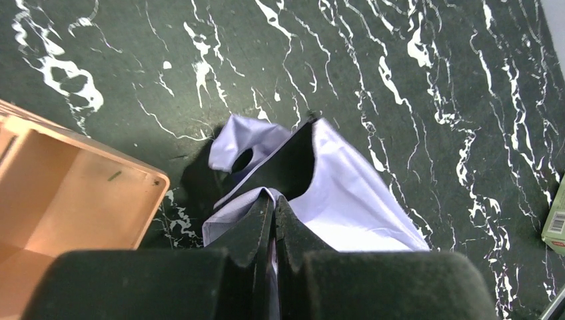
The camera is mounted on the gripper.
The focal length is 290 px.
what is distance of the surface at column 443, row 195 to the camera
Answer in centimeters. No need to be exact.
Close to 32 centimeters.
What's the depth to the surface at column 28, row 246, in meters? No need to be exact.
Roughly 0.18 meters.
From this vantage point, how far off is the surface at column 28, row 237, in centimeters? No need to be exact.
I'd say 18 centimeters.
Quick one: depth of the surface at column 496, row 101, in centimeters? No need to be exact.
The depth is 35 centimeters.
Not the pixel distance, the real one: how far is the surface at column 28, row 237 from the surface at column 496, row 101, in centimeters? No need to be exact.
~48 centimeters
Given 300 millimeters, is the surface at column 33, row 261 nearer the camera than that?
Yes
